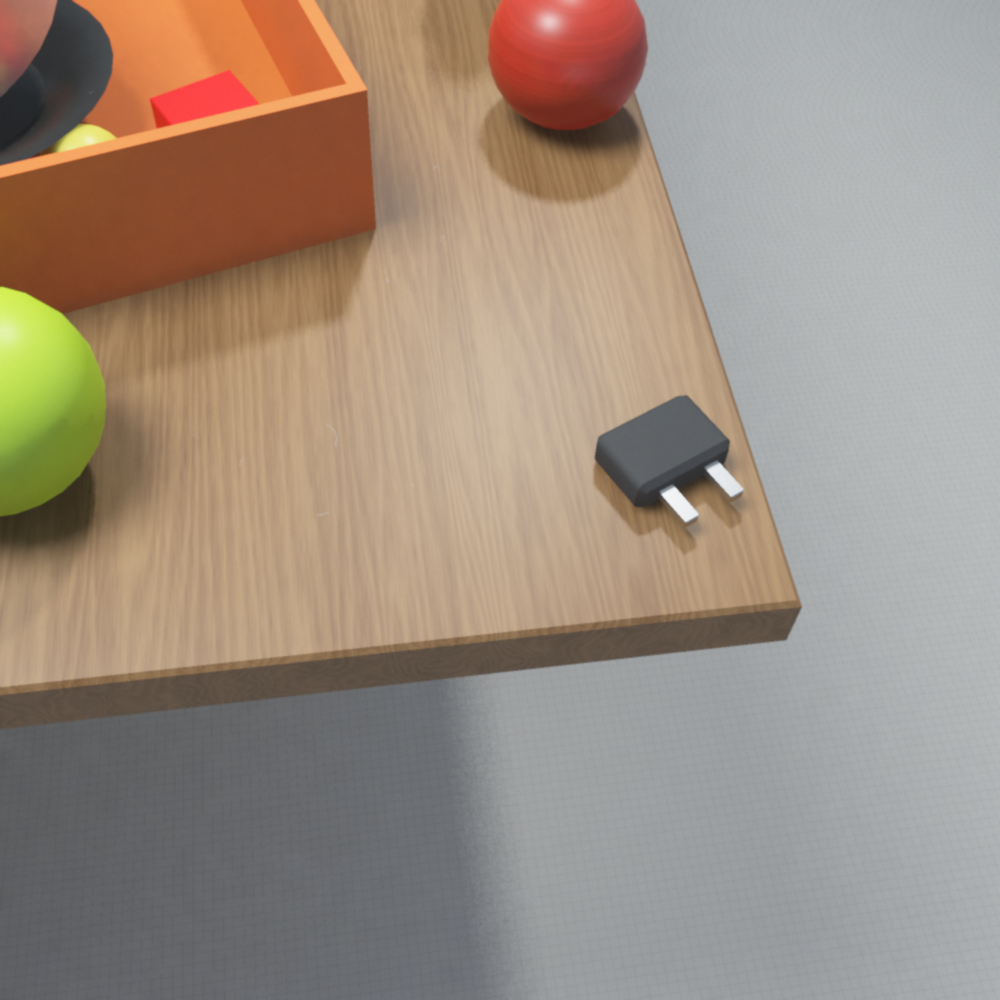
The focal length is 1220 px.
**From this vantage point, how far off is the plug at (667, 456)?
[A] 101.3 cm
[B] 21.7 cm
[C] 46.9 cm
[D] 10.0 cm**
[C]

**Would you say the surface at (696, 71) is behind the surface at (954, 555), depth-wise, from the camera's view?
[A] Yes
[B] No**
[A]

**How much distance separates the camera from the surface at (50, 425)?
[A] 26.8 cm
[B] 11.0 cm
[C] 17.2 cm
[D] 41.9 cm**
[D]

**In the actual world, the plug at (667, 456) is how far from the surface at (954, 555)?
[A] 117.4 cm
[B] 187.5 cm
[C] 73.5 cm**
[A]

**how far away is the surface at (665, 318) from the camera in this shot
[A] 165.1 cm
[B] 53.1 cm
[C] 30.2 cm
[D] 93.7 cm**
[B]

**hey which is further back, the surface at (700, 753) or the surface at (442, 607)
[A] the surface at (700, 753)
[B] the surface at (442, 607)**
[A]

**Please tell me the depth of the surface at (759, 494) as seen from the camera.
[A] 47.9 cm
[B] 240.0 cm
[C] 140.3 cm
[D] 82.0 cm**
[A]

